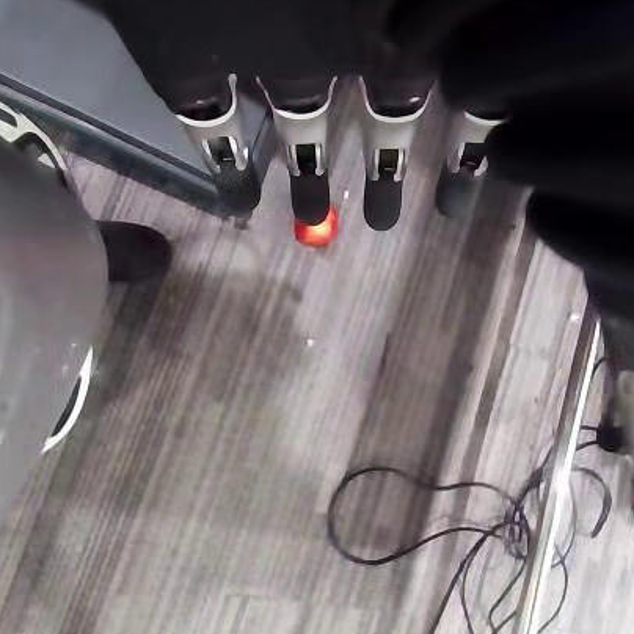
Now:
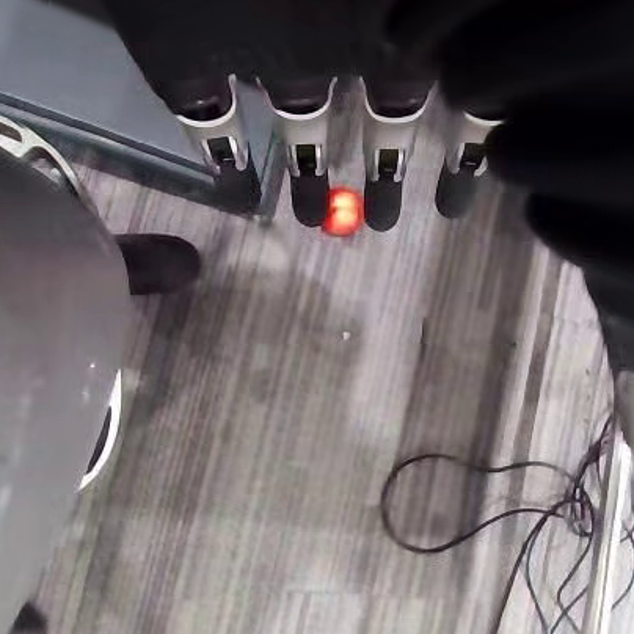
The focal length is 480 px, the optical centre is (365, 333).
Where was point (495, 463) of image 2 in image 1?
[441, 481]
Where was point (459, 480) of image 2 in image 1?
[405, 495]
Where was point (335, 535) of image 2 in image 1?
[279, 541]
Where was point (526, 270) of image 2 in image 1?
[488, 297]
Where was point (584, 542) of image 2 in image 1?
[519, 564]
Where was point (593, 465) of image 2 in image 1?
[534, 490]
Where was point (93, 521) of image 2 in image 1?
[31, 509]
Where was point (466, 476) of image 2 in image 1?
[413, 491]
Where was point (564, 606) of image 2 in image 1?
[494, 626]
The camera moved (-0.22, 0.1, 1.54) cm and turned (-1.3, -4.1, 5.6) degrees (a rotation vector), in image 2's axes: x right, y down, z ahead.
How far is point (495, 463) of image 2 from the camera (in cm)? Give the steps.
Same point in image 1: (441, 481)
Lens distortion: small
Corrected for the turn = (441, 481) rotated by (1.3, 4.1, -5.6) degrees = (490, 461)
Disparity in x = 490 − 495 = -5 px, too small to triangulate
Estimated depth ≈ 75.4 cm
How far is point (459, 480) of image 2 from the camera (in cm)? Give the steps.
Same point in image 1: (405, 495)
Lens distortion: small
Corrected for the turn = (405, 495) rotated by (1.3, 4.1, -5.6) degrees = (455, 478)
Disparity in x = 455 − 459 = -4 px, too small to triangulate
Estimated depth ≈ 73.2 cm
